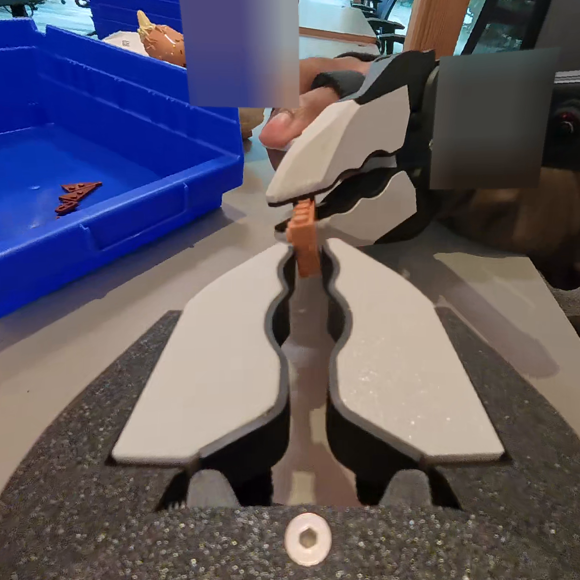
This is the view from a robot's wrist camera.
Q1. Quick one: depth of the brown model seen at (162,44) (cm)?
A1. 44.6 cm

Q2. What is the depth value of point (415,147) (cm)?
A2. 20.2 cm

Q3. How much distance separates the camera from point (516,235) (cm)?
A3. 31.9 cm

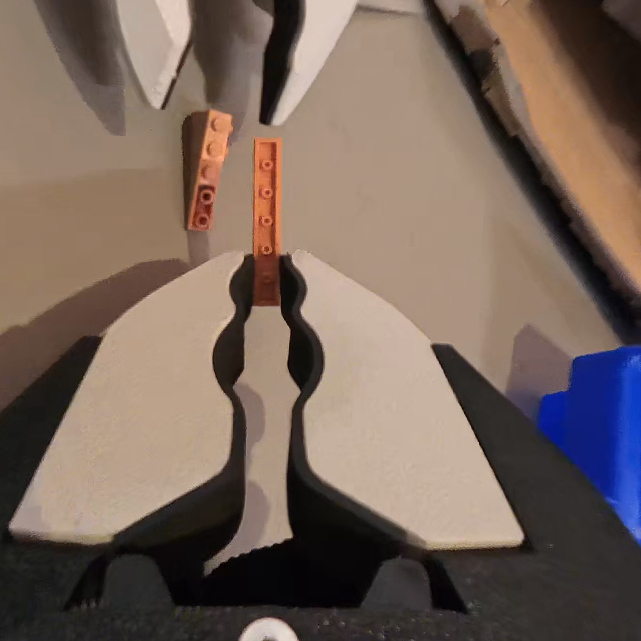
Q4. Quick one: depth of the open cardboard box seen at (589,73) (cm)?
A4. 35.8 cm

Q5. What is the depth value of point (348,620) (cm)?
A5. 5.5 cm

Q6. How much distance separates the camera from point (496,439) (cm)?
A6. 8.2 cm

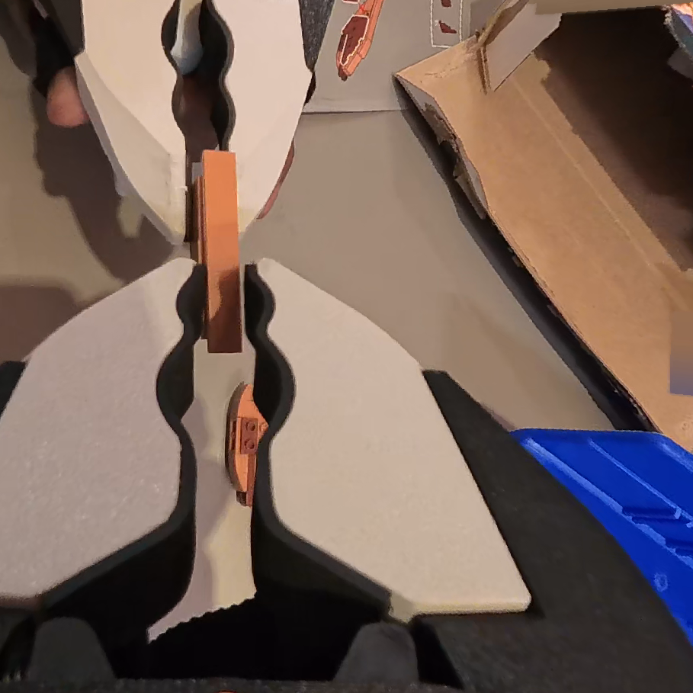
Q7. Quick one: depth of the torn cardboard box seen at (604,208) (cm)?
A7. 39.4 cm

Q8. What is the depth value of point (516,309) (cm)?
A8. 36.1 cm

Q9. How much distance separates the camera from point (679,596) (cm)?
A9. 33.2 cm

